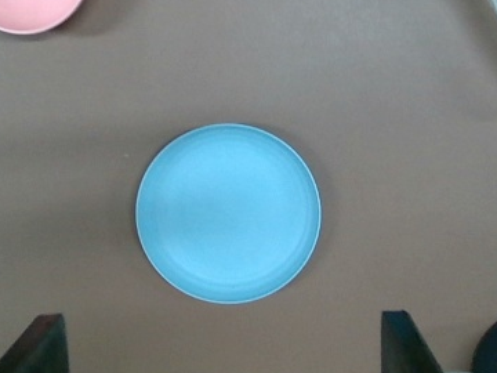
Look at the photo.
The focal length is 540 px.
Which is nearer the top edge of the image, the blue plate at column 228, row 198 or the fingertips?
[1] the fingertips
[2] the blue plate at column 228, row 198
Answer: [2]
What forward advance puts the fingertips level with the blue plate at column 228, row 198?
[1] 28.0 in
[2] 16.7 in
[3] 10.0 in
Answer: [2]
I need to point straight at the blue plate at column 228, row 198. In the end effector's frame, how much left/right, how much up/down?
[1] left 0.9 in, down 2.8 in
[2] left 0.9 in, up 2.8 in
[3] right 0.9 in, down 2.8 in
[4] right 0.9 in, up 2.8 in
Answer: [1]
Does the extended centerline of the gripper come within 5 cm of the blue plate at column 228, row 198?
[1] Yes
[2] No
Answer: [2]
